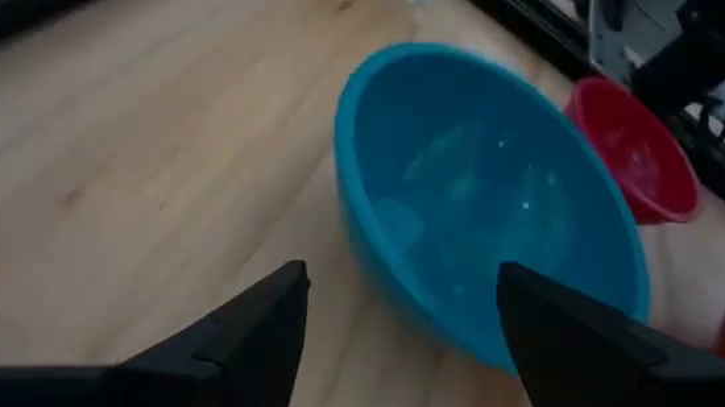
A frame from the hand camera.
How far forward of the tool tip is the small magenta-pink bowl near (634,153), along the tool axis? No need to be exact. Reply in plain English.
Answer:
Approx. 21 cm.
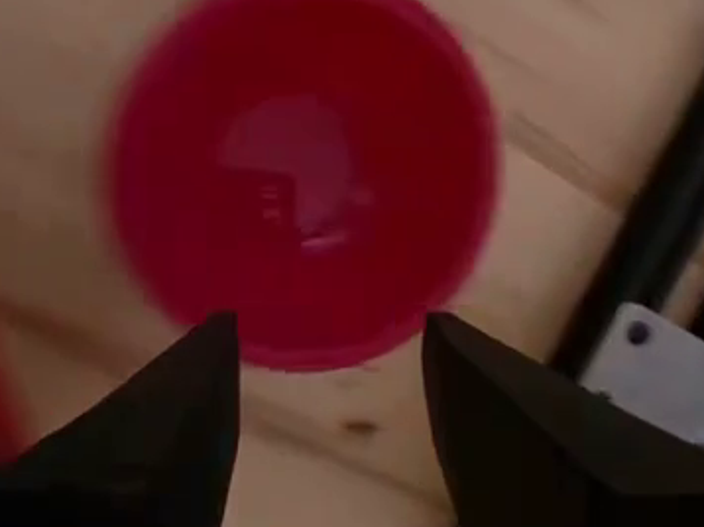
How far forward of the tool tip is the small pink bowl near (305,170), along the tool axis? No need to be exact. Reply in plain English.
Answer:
Approx. 10 cm.
